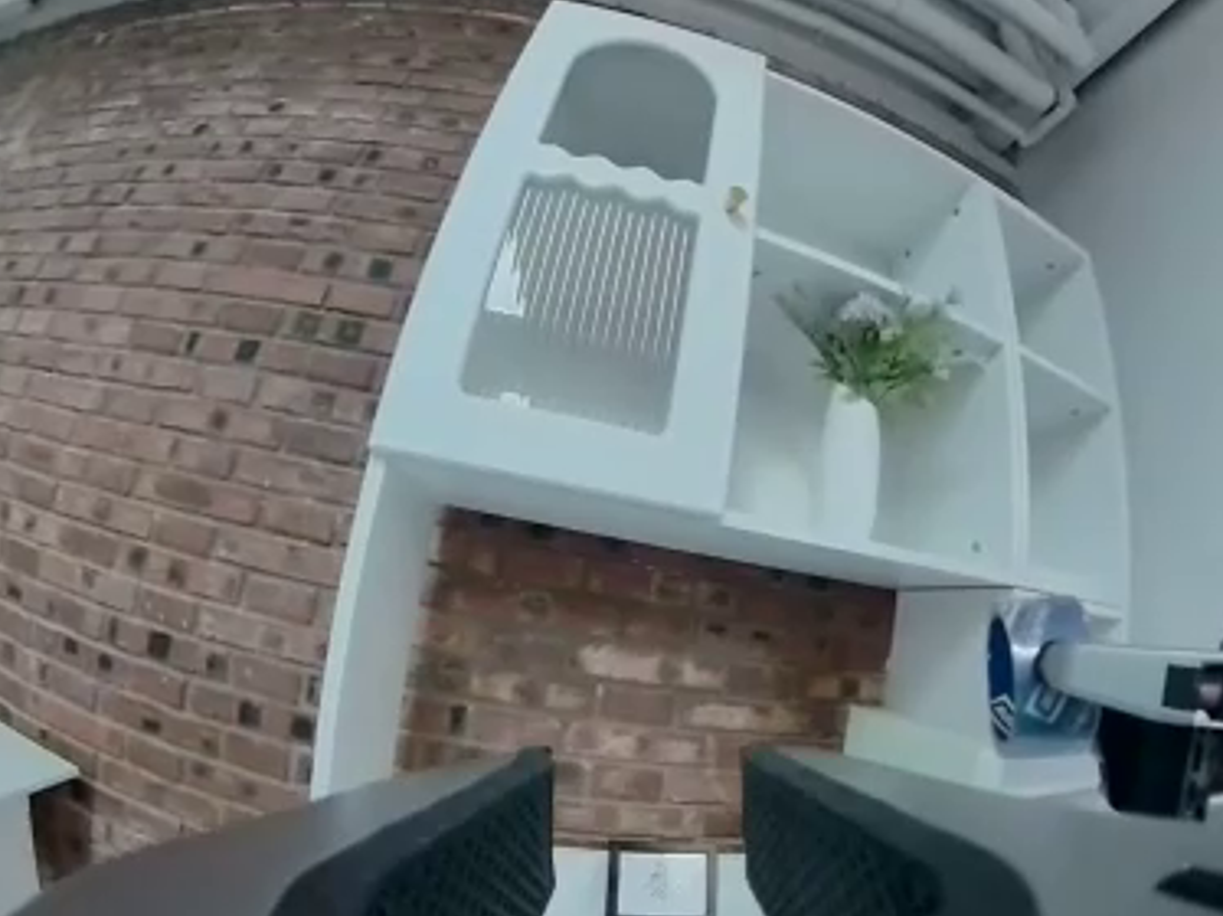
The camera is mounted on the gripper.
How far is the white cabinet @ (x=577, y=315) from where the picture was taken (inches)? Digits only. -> 17.2
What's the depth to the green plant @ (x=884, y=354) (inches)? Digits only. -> 21.1
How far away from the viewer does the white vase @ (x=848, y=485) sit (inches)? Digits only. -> 21.5
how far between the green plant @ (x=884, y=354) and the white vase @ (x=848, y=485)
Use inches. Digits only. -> 6.3
